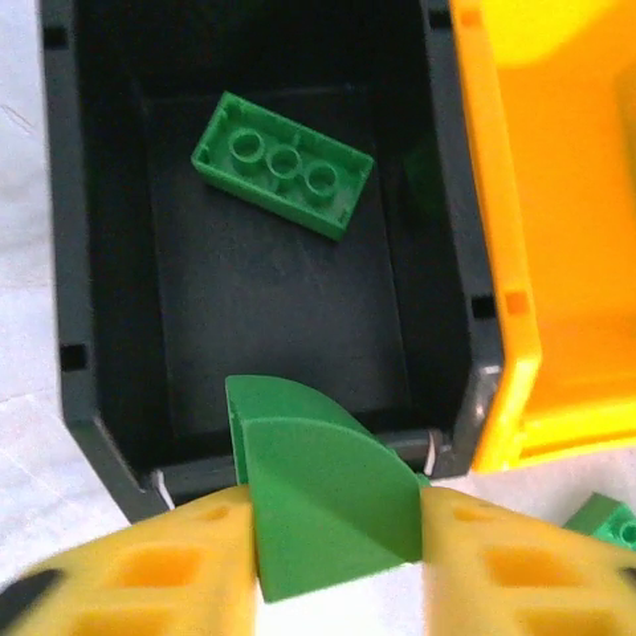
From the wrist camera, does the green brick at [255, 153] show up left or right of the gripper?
left

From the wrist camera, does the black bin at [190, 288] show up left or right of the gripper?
left

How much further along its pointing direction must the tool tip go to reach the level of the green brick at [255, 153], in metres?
0.148

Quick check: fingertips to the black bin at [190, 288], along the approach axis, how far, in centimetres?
13.1

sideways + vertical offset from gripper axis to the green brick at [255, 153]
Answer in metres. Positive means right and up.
-0.033, 0.041

